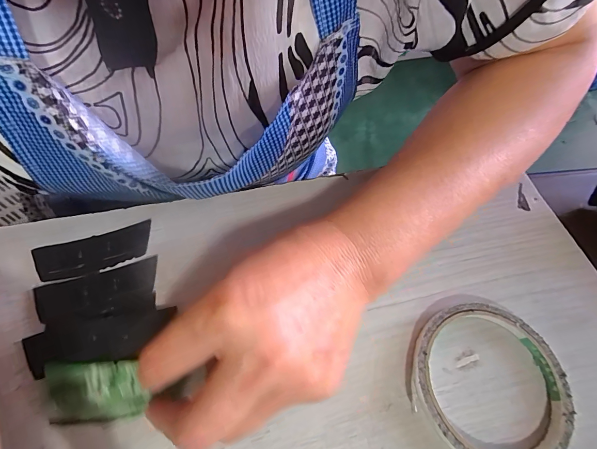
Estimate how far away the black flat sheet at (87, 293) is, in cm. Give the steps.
Edges: (36, 310), (155, 278)
Actual size ≈ 7.9 cm
Size in pixels = √((155 − 36)² + (310 − 278)²) = 123 px
Focal length ≈ 320 px
Distance = focal length × actual size / size in pixels = 320 × 7.9 / 123 = 20.6 cm
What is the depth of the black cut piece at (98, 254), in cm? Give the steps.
Edges: (35, 268), (148, 238)
Actual size ≈ 7.9 cm
Size in pixels = √((148 − 35)² + (268 − 238)²) = 117 px
Distance = focal length × actual size / size in pixels = 320 × 7.9 / 117 = 21.6 cm
